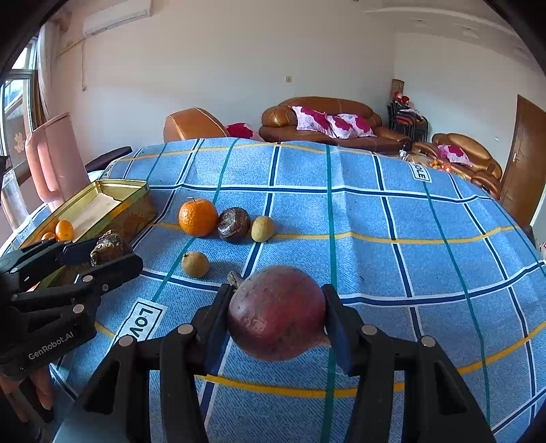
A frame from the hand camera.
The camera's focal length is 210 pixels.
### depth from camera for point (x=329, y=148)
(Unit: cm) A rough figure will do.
It's 31 centimeters away.

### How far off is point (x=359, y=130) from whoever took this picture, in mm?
Depth: 2322 millimeters.

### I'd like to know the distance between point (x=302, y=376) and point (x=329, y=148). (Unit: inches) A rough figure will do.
About 12 inches, straight-line.

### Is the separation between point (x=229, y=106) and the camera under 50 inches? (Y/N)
N

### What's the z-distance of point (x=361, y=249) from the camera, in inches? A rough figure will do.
About 8 inches from the camera.

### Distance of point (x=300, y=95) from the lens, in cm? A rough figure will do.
242 centimeters or so.

